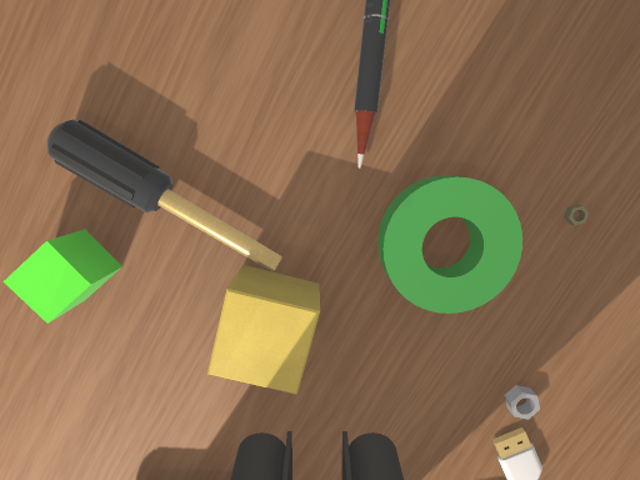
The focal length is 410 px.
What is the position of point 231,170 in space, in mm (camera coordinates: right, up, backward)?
(-47, 37, -218)

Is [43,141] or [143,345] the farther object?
[143,345]

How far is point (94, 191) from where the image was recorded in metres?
0.22

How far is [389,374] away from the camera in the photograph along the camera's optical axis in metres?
0.24

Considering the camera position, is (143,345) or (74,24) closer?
(74,24)

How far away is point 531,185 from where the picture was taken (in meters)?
0.22

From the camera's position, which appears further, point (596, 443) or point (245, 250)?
point (596, 443)

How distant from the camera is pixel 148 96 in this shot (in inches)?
8.28

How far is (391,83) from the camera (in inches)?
8.29

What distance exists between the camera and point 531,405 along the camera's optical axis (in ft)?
0.80

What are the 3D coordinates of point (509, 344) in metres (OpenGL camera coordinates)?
(0.112, -0.062, -0.241)

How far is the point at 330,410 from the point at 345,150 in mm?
155

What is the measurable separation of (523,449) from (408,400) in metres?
0.08

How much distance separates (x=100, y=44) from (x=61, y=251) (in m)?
0.11

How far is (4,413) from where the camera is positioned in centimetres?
24.5

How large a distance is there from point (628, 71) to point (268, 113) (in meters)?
0.19

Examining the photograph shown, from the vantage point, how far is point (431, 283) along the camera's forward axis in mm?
213
